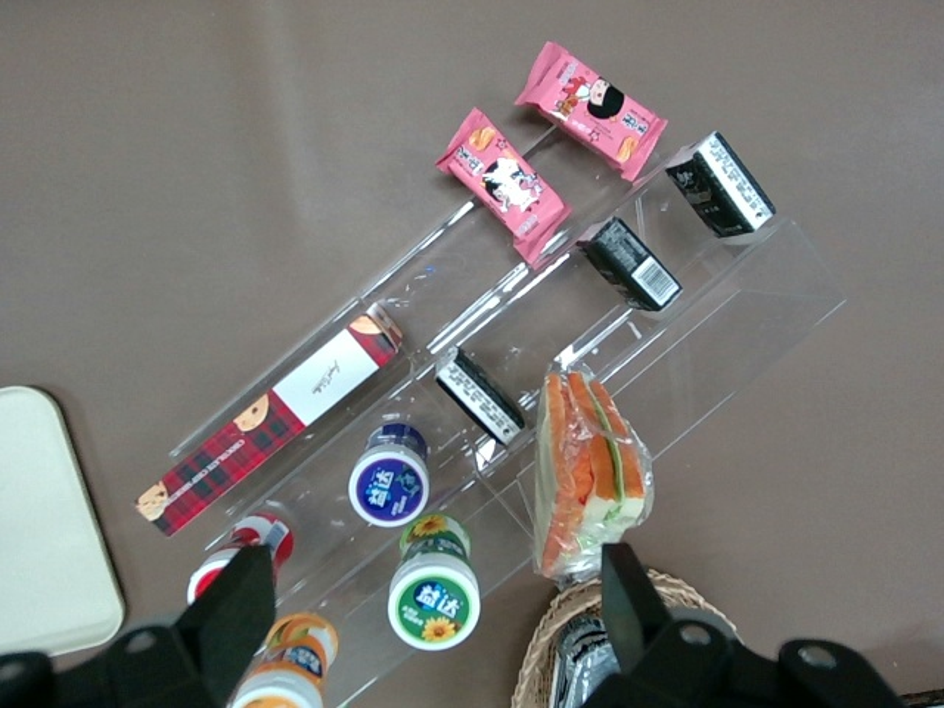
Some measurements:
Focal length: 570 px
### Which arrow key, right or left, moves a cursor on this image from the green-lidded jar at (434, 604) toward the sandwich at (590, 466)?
right

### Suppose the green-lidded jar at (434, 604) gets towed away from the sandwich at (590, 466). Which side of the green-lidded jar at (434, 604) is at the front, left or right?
left

